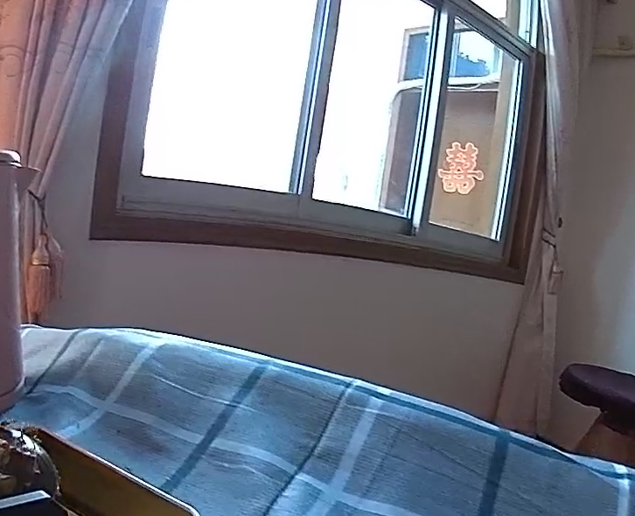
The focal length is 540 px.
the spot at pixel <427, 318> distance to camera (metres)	1.93
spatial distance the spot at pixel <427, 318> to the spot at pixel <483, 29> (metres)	1.21
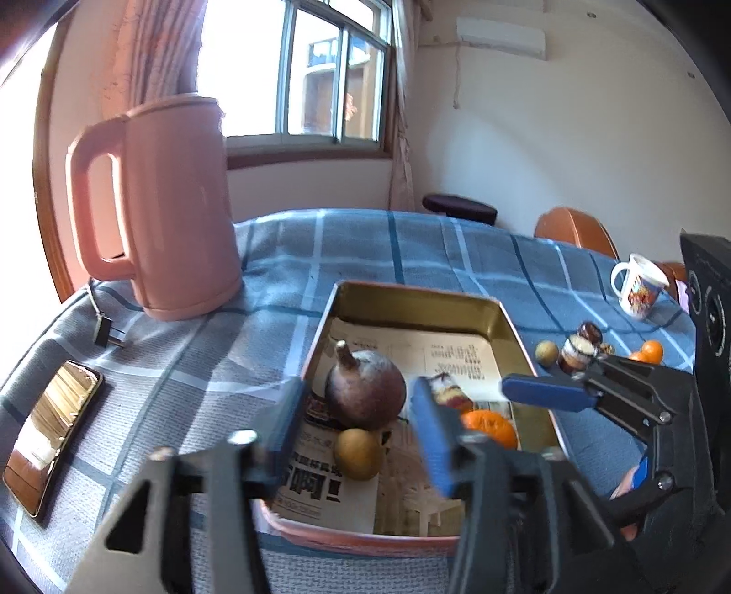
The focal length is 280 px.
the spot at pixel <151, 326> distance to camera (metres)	0.24
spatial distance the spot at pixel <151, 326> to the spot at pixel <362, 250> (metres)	0.27
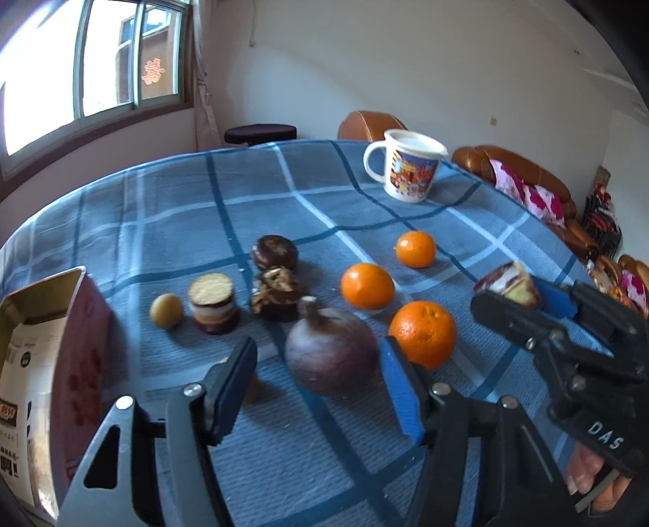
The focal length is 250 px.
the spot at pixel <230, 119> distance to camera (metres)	1.96
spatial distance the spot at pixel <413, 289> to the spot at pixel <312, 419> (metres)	0.14
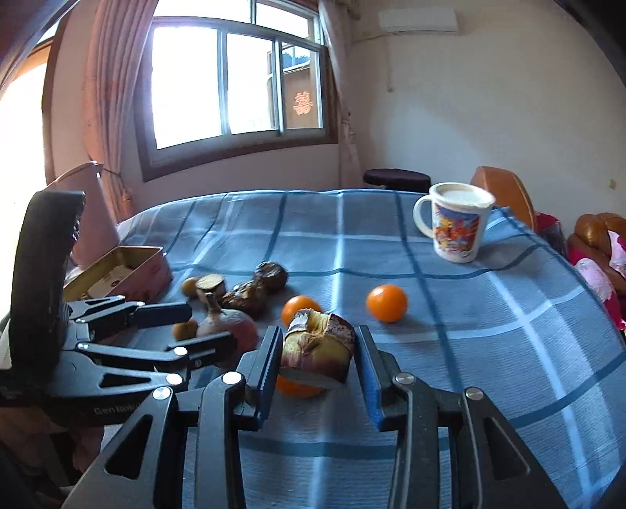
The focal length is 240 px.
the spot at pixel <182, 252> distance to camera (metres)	0.37
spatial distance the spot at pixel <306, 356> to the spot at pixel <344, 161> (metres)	2.44
